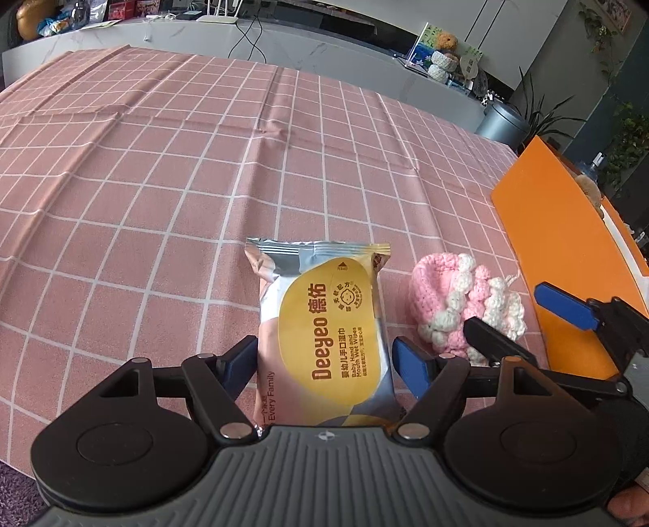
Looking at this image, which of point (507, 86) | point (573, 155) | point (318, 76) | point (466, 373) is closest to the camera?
point (466, 373)

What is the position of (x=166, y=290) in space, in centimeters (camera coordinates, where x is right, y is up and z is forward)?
(-9.6, -1.1, 16.4)

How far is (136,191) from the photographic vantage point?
198mm

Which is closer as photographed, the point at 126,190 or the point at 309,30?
the point at 126,190

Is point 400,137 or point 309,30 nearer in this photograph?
point 400,137

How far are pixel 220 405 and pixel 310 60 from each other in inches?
59.78

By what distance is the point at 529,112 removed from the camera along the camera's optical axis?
148.2cm

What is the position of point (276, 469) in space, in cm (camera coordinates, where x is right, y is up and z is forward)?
(-1.0, -4.0, 5.1)

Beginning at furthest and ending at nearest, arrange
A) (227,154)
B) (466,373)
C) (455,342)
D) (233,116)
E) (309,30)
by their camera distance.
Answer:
(309,30) > (233,116) > (227,154) > (455,342) > (466,373)

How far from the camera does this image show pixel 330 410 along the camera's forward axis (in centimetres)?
11.3

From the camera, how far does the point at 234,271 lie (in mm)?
187

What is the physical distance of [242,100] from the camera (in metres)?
0.325

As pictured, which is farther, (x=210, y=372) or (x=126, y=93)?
(x=126, y=93)

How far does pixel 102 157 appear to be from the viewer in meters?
0.207

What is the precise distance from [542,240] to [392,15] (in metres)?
1.595

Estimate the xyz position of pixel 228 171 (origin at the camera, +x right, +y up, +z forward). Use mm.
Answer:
(-84, 86, 240)

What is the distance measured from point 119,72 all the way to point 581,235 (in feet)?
2.114

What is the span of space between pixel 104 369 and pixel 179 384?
8.7cm

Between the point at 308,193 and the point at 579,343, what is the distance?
0.282 meters

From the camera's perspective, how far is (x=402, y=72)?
3.993ft

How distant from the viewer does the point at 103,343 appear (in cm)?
13.3

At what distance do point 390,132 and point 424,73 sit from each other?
50.88 inches

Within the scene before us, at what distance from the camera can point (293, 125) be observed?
1.033 feet
